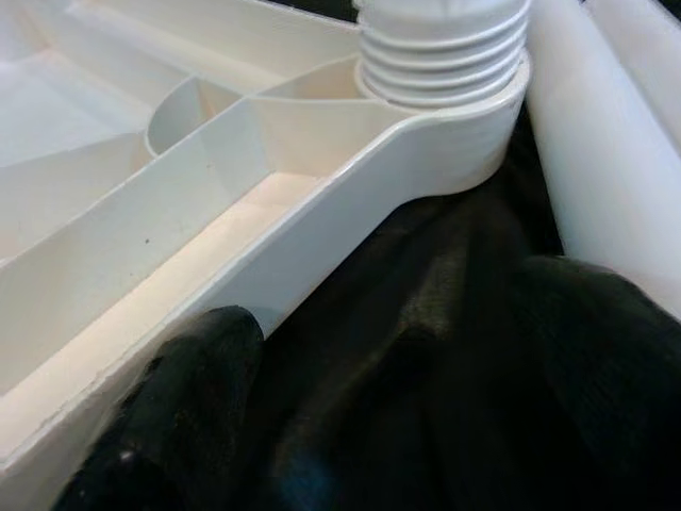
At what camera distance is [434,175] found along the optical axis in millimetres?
135

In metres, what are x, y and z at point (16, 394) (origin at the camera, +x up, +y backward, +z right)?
(-0.041, -0.121, -0.092)

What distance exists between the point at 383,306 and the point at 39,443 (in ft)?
0.271

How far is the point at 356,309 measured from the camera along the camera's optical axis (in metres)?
0.124

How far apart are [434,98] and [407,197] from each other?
3.1 cm

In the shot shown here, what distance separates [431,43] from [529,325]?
0.070 metres

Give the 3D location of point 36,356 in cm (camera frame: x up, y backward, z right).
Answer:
(-3.1, -12.6, -9.0)

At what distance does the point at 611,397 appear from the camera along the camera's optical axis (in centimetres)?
6.6

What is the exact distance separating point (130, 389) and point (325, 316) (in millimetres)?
60

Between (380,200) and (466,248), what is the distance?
33 millimetres

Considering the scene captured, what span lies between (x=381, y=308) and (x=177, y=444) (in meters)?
0.072

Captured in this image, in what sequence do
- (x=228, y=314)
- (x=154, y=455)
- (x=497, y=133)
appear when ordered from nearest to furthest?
(x=154, y=455)
(x=228, y=314)
(x=497, y=133)

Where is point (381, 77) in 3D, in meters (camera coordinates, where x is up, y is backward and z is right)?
(0.048, -0.120, 0.011)

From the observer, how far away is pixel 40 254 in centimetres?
12.5

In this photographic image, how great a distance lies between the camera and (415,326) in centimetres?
11.7

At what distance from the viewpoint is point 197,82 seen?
0.183 m

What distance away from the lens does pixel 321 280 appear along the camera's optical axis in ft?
0.389

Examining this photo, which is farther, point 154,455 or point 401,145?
point 401,145

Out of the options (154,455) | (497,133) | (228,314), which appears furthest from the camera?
(497,133)

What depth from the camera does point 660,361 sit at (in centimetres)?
5.9

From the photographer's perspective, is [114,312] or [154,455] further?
[114,312]

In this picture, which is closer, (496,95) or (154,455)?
(154,455)

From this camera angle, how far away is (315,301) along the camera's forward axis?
126 millimetres
